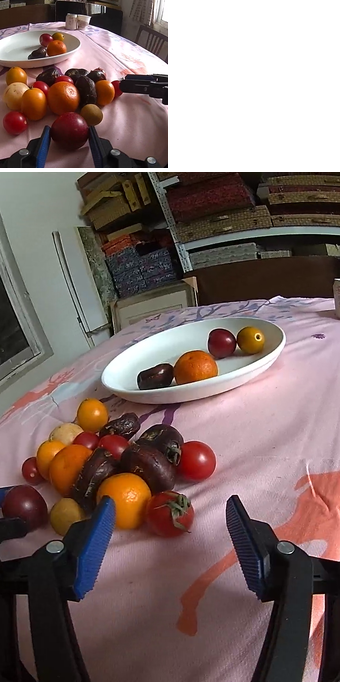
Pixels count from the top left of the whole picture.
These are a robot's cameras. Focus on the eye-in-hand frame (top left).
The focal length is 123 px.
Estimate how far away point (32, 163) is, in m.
0.070
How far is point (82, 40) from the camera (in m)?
0.438
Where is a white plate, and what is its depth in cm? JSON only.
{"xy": [11, 51], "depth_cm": 31.3}
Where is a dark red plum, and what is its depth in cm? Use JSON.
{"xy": [70, 130], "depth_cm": 10.3}
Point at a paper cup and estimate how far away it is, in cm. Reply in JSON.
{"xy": [84, 21], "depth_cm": 56.1}
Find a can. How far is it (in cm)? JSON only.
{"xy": [71, 21], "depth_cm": 55.1}
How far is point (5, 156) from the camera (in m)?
0.113
